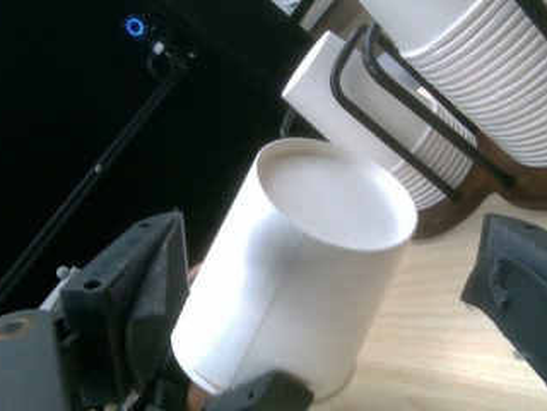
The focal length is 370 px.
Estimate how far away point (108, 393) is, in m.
0.067
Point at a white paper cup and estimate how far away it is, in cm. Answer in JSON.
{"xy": [305, 256], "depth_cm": 10.3}
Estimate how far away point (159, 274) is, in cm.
7.7
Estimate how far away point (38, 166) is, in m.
1.467
